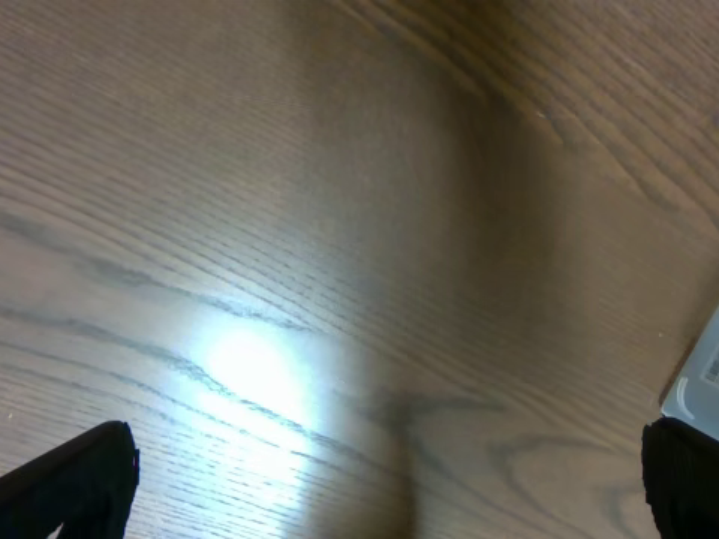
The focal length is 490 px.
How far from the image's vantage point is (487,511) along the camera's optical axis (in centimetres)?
37.0

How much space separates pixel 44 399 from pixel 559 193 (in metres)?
0.355

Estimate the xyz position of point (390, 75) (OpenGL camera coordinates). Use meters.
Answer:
(0.019, 0.118, -0.296)

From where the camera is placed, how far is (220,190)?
301mm

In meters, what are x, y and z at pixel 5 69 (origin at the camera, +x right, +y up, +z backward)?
(-0.187, 0.106, -0.278)

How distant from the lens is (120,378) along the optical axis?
319 millimetres

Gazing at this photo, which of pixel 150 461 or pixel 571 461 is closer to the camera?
pixel 150 461

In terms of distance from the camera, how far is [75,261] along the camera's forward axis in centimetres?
30.2

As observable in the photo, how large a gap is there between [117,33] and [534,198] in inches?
10.46

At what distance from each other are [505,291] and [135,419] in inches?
10.17

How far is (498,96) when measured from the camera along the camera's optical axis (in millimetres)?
304

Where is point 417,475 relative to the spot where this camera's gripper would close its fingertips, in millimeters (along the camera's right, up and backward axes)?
(34, -119, -262)

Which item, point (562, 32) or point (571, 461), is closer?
point (562, 32)

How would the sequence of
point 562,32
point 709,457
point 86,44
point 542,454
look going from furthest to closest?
point 542,454 → point 562,32 → point 86,44 → point 709,457

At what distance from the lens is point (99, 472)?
3.18 inches

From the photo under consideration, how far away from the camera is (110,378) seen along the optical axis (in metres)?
0.318

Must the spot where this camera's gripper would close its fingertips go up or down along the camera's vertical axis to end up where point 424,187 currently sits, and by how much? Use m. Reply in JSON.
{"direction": "up", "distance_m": 0.087}

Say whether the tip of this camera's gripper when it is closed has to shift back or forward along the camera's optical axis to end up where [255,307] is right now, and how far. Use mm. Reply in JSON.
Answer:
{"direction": "forward", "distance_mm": 223}

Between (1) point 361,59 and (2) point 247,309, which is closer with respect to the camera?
(1) point 361,59

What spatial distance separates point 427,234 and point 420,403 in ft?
0.399

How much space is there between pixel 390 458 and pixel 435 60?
0.896 feet

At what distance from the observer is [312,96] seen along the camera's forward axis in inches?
11.59

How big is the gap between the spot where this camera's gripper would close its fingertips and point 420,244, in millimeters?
233

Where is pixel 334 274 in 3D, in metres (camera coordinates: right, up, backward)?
(-0.015, -0.003, -0.318)

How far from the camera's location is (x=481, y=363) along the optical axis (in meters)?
0.343

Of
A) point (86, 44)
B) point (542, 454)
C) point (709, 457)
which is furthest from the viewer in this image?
point (542, 454)

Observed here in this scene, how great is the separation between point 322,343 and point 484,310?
0.372 feet
